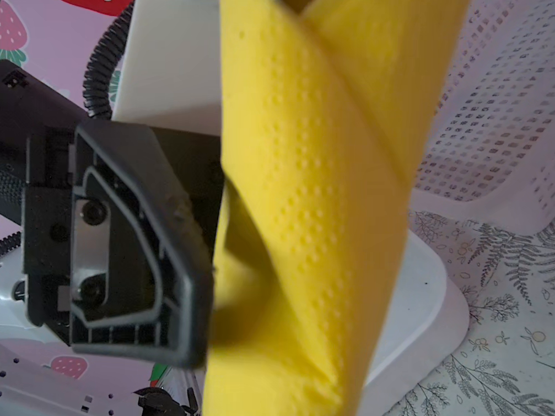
**Point 528,111 and point 467,389: which of them is farther from the lens?**
point 528,111

**Point 16,414 and point 130,215: which of them is farther from the lens?**
point 16,414

**Point 497,314 and point 42,301: which of them is farther from the lens?**
point 497,314

**How much distance lies between point 497,314 and point 6,95, point to point?**
38.6 centimeters

**Between point 16,414 and point 130,215, how far is it?**
40.2 centimeters

**how far away is point 6,95 from the camera in this shot**
16.3 centimeters

**Say how far point 467,389 is from point 528,111.**
27.8 centimeters

